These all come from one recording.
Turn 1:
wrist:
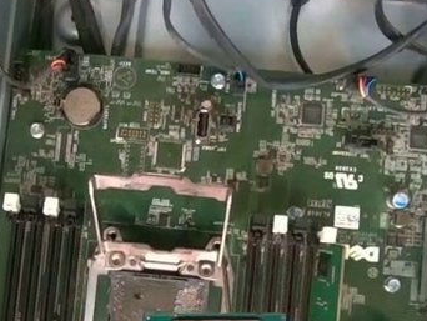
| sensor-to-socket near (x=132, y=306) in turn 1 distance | 251 millimetres |
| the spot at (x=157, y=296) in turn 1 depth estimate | 251 millimetres |
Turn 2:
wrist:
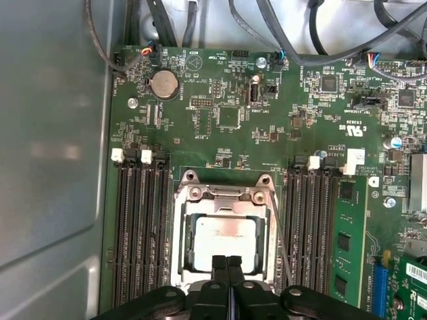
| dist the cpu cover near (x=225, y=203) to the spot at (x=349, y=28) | 173 millimetres |
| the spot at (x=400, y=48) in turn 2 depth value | 213 millimetres |
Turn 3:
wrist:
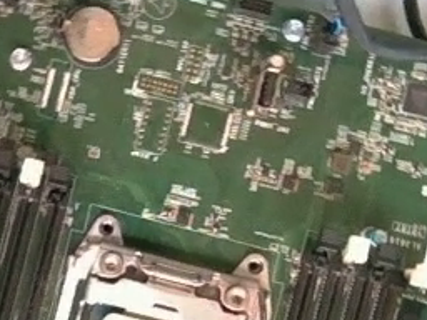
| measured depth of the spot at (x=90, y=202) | 238 millimetres |
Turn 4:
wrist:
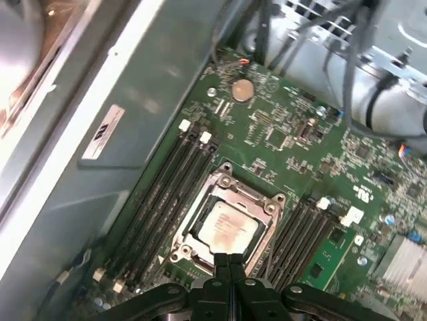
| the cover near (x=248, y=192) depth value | 234 millimetres |
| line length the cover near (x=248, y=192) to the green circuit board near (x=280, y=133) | 61 millimetres |
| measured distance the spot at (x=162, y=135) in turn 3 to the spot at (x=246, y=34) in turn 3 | 49 millimetres |
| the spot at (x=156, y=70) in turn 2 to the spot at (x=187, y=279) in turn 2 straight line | 156 millimetres |
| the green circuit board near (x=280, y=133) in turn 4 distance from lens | 240 millimetres |
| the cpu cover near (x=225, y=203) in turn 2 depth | 191 millimetres |
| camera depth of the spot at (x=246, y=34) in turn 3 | 252 millimetres |
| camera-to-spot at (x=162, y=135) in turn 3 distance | 244 millimetres |
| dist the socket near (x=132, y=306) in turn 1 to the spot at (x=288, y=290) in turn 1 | 80 millimetres |
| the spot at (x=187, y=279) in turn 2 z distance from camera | 189 millimetres |
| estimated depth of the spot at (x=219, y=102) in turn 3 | 248 millimetres |
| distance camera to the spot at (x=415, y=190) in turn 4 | 238 millimetres |
